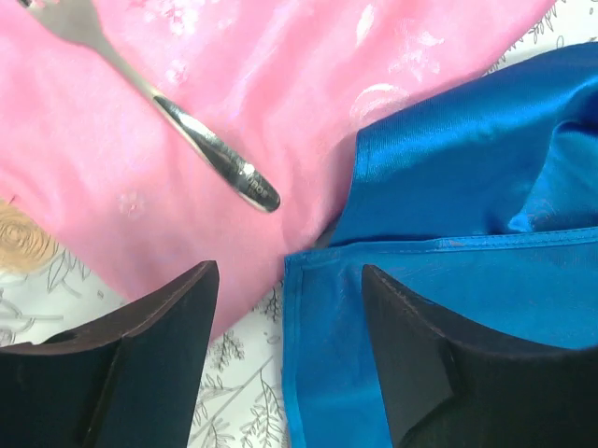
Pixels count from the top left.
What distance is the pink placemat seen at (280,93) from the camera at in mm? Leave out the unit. 167
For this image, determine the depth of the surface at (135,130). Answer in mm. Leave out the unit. 161
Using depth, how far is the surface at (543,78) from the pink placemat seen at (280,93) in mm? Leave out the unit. 113
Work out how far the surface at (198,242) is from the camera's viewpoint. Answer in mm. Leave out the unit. 174
